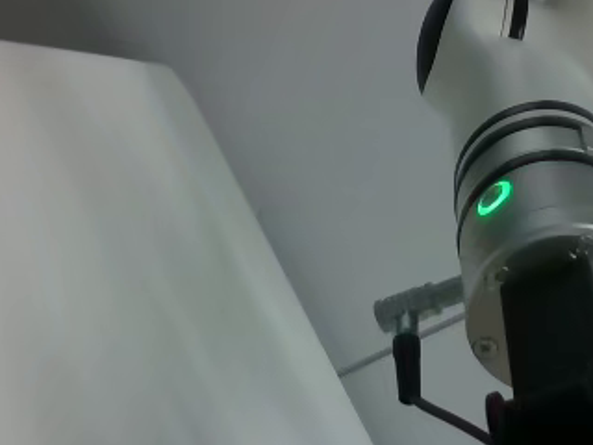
Which one is farther, camera-wise: the spot at [445, 60] or the spot at [532, 308]? the spot at [445, 60]
How far back from the lens is the spot at [577, 38], in centimeters? Roughly is fine. 39 cm
Nearer to camera: the spot at [249, 282], or the spot at [8, 210]? the spot at [8, 210]
Give me the range from the camera to the spot at [43, 39]. Give it in centimeters. Roughly is fine. 74 cm
